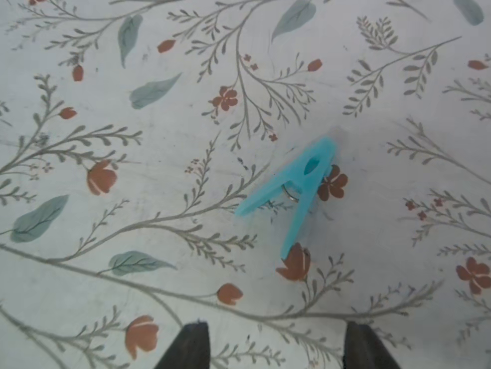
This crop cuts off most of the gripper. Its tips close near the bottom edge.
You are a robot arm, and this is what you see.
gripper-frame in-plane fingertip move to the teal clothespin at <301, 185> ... 0.4 inches to the right, 0.3 inches up
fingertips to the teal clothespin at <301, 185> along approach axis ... 2.8 inches
